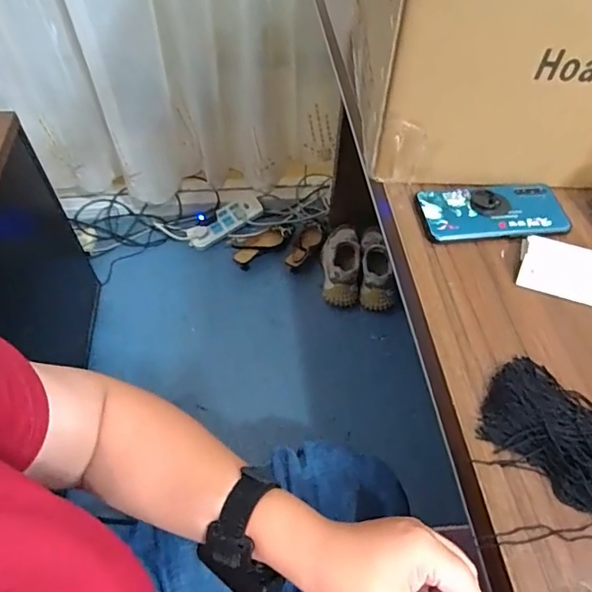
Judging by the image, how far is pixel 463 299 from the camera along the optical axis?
0.470 m

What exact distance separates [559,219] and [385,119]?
221 mm

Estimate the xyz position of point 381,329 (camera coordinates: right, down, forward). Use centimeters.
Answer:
(22.2, 8.8, 126.8)

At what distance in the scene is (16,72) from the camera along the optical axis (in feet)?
3.826

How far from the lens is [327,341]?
1.300 meters

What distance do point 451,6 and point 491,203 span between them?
0.203 m

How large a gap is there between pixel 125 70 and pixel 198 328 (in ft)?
2.204

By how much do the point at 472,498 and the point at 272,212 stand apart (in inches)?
50.86

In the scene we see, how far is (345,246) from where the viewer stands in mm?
1400

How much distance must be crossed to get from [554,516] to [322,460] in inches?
9.88

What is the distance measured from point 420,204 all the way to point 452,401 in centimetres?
22.3

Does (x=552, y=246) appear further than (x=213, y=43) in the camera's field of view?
No

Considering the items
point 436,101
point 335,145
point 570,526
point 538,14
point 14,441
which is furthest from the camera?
point 335,145

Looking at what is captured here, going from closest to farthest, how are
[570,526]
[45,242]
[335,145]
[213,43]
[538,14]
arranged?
[570,526]
[538,14]
[45,242]
[213,43]
[335,145]

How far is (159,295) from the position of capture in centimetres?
143.4

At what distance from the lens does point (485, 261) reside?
49.7cm

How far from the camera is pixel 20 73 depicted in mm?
1172

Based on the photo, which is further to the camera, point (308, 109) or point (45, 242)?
point (308, 109)

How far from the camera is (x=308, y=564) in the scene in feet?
1.035

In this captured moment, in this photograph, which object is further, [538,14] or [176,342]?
[176,342]

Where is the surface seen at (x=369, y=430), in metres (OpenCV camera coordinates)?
(0.166, 0.302, 1.096)

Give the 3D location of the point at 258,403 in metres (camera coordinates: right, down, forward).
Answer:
(-0.094, 0.272, 1.247)

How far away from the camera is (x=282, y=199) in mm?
1588
